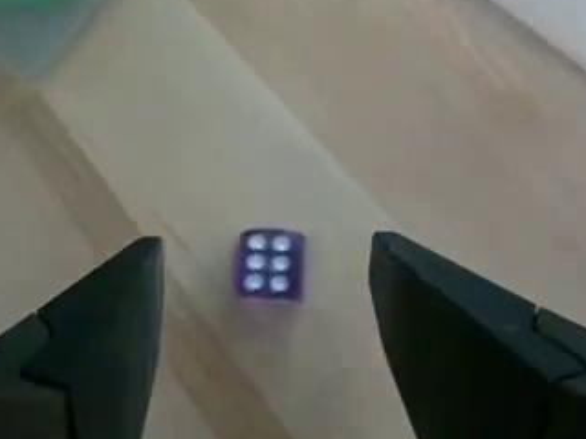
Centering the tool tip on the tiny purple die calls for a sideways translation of 0.001 meters to the left.
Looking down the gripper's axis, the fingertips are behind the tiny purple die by 0.013 meters.
